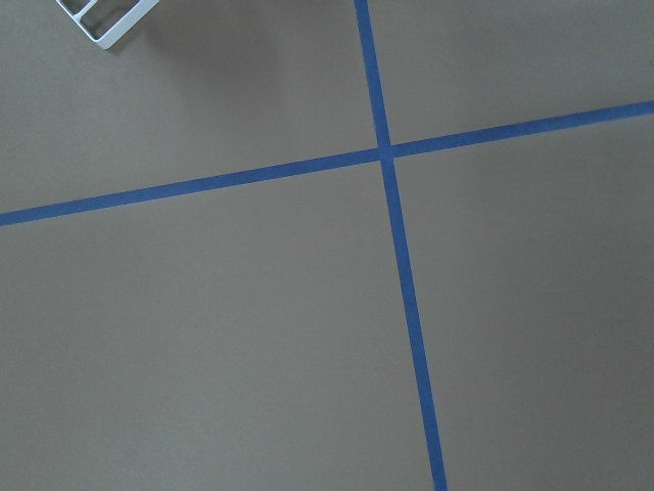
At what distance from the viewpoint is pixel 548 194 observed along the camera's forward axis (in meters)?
0.355

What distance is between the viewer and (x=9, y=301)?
0.381 meters

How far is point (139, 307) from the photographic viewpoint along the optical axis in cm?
37.4

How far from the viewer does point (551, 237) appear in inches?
13.97

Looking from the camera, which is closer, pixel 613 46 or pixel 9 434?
pixel 613 46

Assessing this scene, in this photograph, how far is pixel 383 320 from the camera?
1.189 ft

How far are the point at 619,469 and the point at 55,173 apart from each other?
0.489 metres

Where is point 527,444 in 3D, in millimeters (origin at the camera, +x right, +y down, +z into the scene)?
(150, 147, 356)

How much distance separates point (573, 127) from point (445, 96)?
98mm

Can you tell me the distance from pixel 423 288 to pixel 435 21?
20.2cm

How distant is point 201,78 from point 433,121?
0.599ft

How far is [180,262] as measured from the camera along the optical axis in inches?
14.65

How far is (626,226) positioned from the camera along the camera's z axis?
0.351 metres

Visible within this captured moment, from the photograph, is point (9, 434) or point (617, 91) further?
point (9, 434)

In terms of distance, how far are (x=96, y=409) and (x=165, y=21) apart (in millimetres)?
310

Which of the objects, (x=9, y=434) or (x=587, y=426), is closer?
(x=587, y=426)

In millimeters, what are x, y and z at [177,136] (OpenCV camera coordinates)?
(-118, -87, 372)

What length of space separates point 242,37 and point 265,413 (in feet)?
0.958

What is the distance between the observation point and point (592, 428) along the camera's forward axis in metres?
0.353

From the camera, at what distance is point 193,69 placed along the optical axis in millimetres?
371

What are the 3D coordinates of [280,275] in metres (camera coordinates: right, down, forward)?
(-0.036, 0.021, 0.367)
